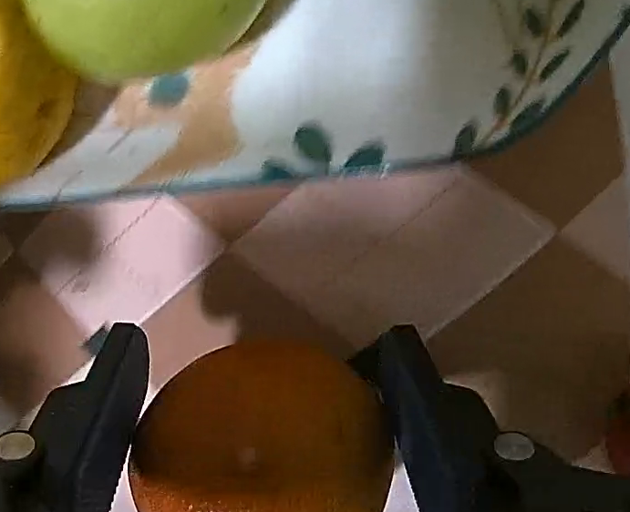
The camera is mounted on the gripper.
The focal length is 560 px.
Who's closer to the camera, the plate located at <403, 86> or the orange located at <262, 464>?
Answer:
The orange.
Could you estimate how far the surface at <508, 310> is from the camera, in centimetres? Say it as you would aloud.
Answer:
Thirteen centimetres.
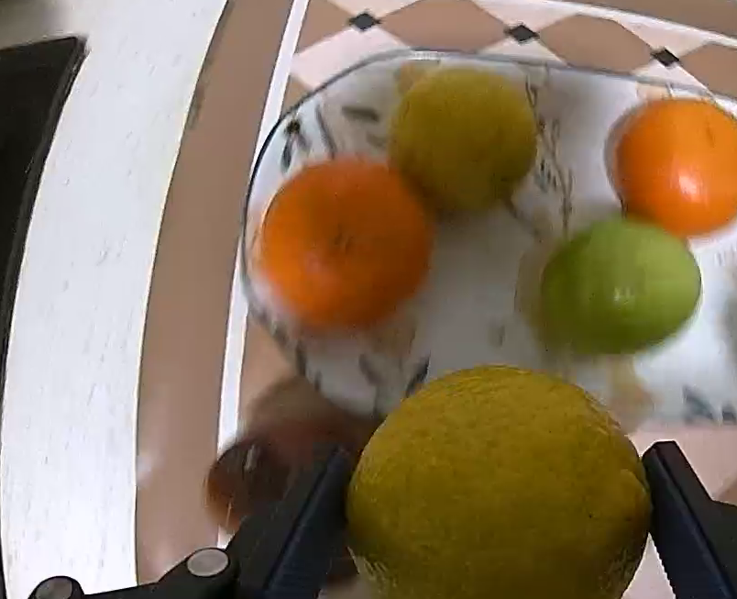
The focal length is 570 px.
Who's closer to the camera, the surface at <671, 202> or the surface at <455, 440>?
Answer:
The surface at <455, 440>.
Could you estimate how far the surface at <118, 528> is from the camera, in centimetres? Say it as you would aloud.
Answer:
Twenty-three centimetres.
